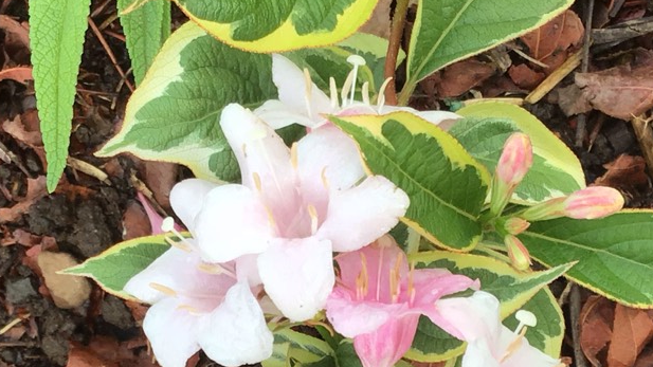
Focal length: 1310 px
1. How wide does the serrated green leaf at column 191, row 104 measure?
2.4 cm
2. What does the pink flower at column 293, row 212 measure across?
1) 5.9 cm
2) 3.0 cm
2
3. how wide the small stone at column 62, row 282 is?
0.9 cm
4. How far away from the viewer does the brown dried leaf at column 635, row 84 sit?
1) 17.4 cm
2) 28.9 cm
2
